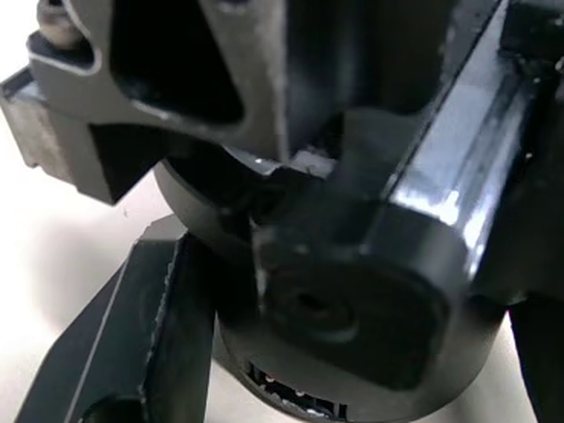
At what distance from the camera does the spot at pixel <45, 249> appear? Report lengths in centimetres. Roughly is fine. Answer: Close to 12cm.
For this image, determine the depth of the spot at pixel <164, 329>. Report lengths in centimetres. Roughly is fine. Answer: It's roughly 7cm from the lens.
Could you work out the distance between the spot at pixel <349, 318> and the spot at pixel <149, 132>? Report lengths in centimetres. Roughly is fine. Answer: I get 3cm.
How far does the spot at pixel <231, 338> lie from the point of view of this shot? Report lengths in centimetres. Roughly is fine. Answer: Roughly 8cm from the viewpoint.
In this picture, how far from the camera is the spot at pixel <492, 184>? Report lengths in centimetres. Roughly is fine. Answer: The spot at pixel <492, 184> sits about 5cm away.
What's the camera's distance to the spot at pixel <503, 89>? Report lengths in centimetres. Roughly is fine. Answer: 5cm, roughly.
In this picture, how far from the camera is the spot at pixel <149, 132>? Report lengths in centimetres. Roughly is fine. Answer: Looks like 6cm.
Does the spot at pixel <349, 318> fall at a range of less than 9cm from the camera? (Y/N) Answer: Y
